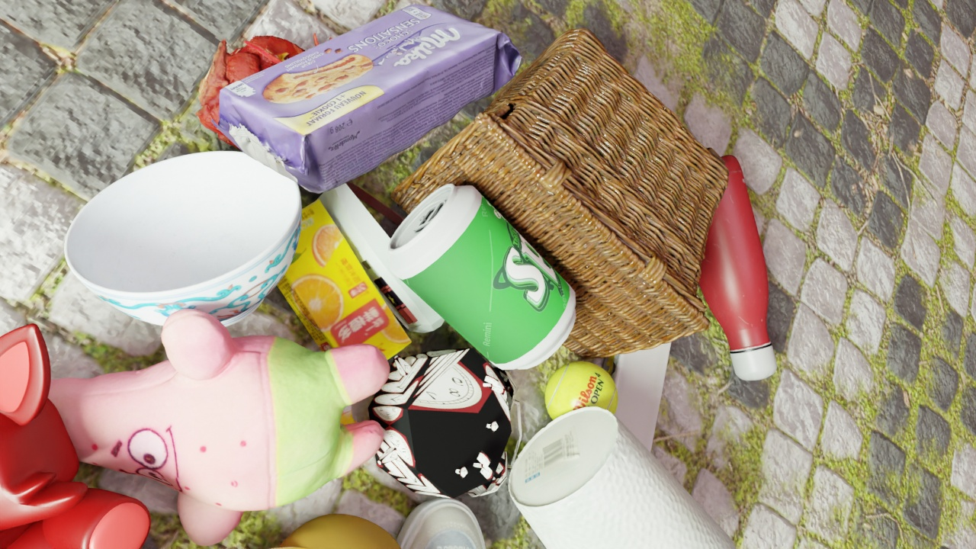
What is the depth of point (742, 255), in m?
0.71
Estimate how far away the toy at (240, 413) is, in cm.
45.1
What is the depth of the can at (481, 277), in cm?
53.8
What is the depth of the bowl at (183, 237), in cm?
46.8
